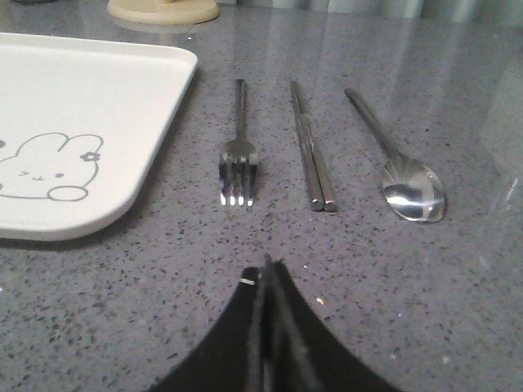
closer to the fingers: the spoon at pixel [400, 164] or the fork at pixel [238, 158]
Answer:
The fork.
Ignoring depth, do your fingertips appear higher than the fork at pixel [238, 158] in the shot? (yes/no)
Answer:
No.
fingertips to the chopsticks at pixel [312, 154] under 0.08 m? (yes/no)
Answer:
No.
